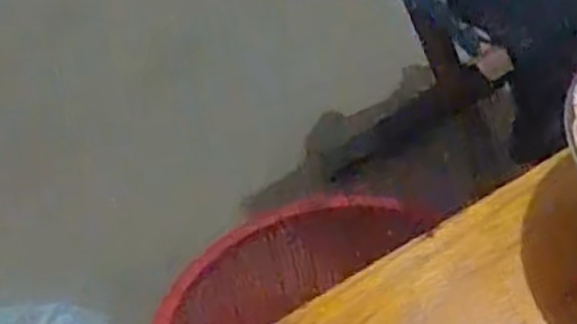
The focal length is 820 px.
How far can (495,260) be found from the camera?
0.34 meters

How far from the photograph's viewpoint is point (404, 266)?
335 mm

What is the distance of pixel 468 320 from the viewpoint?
318 mm

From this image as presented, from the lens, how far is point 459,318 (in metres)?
0.32

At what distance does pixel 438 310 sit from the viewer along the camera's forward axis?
0.32 m

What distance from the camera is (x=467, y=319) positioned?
31.8 cm

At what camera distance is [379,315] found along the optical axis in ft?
1.05

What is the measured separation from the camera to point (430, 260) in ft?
1.10
